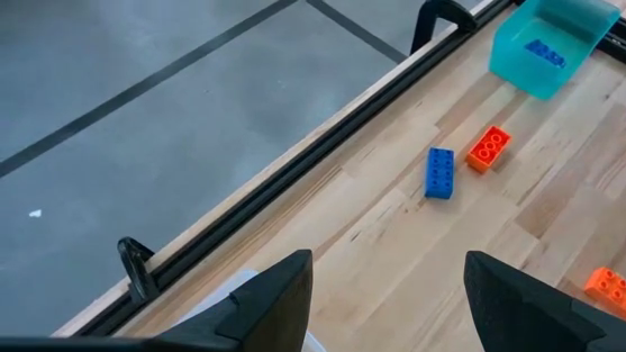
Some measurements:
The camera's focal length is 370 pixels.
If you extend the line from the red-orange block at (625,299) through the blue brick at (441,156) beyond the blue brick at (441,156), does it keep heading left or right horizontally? left
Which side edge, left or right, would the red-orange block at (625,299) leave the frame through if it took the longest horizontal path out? left
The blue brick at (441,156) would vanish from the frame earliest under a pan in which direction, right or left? left
